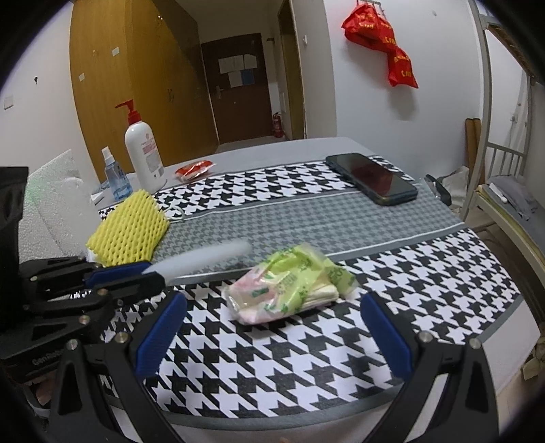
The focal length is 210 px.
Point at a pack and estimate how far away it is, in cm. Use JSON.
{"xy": [290, 288], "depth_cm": 13.2}
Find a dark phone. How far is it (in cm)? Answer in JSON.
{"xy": [371, 177], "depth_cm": 27.5}
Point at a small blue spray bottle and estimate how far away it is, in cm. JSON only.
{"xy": [116, 177], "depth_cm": 36.0}
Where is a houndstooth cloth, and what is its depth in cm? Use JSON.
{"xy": [273, 368], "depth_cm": 11.5}
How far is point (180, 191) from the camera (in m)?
0.35
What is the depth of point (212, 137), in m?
3.10
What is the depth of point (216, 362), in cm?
12.1
